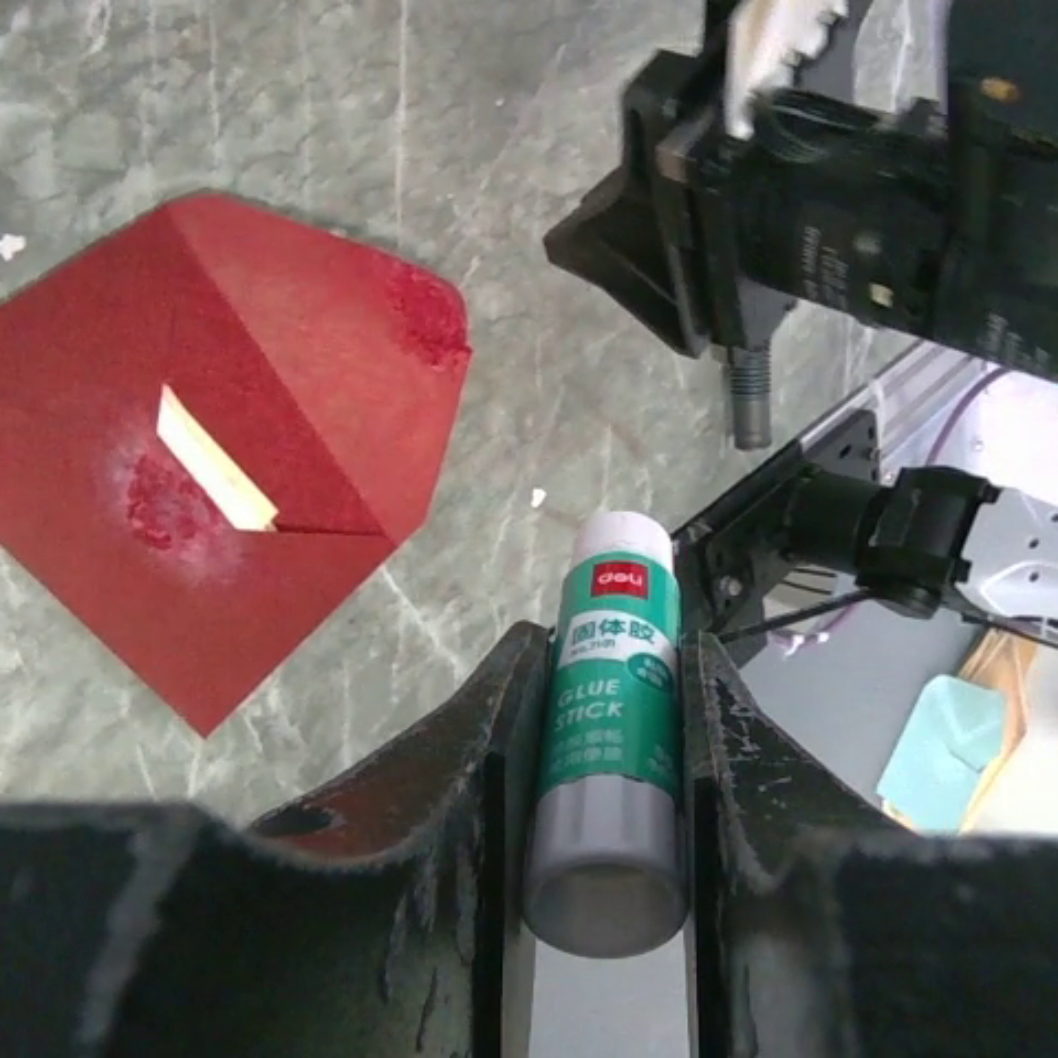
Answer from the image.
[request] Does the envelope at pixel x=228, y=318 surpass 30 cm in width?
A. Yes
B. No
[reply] B
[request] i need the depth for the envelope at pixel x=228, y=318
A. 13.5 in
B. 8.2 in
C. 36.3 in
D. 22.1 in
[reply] A
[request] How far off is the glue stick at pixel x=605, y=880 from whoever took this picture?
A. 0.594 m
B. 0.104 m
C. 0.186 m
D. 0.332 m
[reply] B
